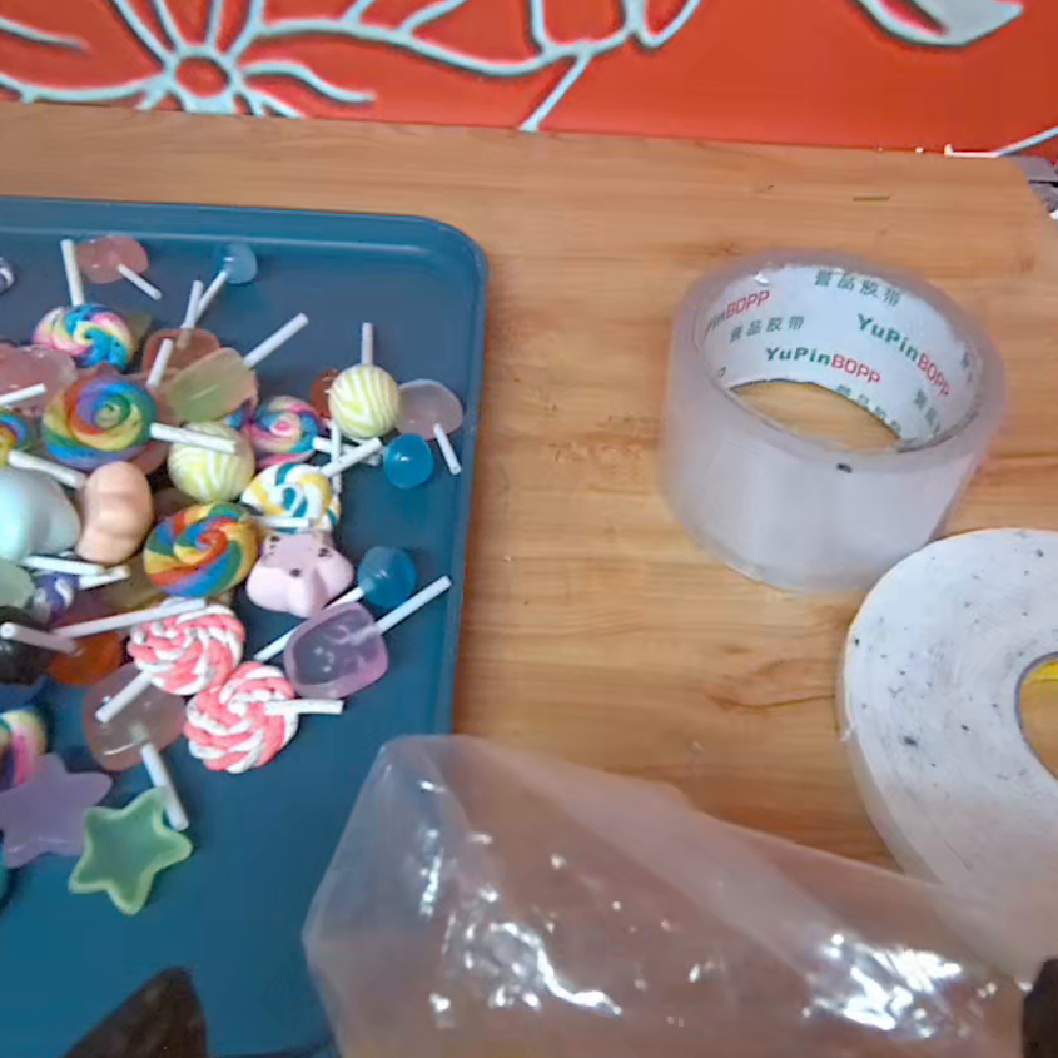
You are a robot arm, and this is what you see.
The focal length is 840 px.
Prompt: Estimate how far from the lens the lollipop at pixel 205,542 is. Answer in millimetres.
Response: 205

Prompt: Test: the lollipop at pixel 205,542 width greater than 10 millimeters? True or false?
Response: True.

